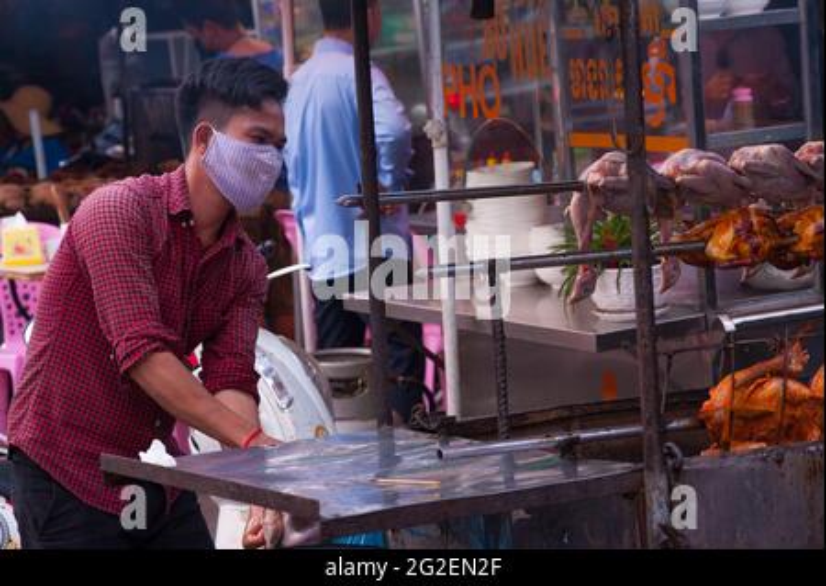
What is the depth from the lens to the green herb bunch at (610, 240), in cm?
758.9
